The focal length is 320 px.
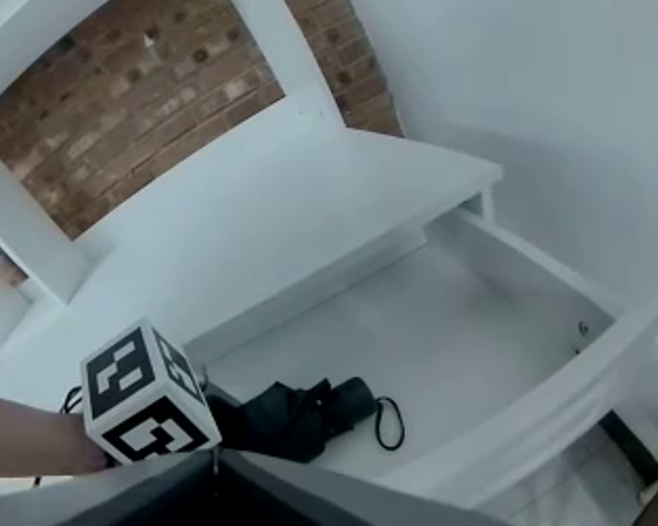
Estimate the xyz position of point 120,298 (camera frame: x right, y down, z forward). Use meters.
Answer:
(-0.335, 0.055, 0.436)

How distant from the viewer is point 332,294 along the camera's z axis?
452mm

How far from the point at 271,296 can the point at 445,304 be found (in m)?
0.207

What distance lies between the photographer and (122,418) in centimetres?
13.7

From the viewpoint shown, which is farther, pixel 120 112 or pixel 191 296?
pixel 120 112

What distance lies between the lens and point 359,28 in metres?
0.844

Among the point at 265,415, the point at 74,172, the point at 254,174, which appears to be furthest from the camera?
the point at 74,172

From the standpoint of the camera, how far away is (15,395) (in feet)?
1.076

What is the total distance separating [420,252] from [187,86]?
0.706 meters

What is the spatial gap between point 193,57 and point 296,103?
299 mm

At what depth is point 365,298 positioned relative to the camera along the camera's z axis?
43.0 centimetres

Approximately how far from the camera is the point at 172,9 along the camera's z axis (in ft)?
2.055

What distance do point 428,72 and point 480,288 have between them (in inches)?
24.58

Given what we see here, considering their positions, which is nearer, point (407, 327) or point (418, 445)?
point (418, 445)

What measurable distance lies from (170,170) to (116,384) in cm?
71.2

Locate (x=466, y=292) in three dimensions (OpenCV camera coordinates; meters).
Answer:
(0.161, 0.032, 0.383)

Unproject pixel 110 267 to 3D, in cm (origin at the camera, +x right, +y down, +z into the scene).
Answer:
(-47.2, 0.1, 57.9)

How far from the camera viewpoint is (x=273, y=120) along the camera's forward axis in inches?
29.63

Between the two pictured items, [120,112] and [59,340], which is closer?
[59,340]

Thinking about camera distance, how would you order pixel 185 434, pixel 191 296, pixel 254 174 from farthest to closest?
pixel 254 174, pixel 191 296, pixel 185 434

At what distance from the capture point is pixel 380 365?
1.129 feet

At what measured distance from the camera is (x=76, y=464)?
0.144m

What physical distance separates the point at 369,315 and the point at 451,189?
0.567 ft
